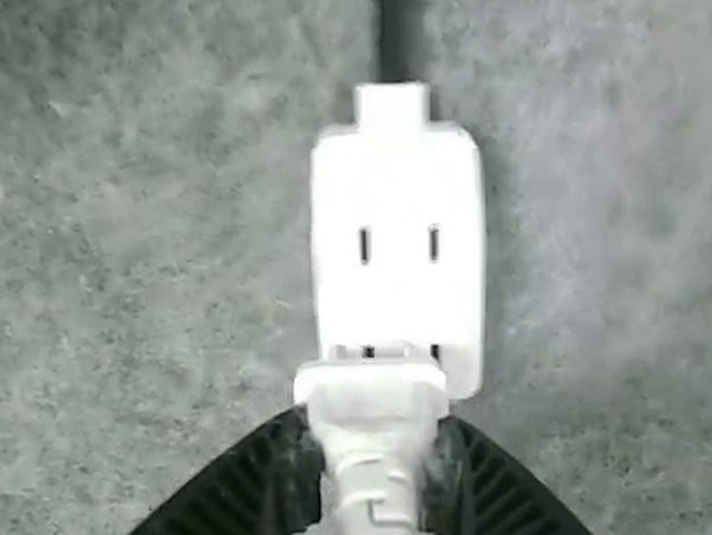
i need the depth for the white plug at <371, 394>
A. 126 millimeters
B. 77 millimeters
A

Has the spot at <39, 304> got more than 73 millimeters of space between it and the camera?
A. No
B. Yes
B

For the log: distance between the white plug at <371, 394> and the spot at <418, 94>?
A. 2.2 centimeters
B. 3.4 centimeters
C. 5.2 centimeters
C

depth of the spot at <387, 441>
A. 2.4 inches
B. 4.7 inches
B

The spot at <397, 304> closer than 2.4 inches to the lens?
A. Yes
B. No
B

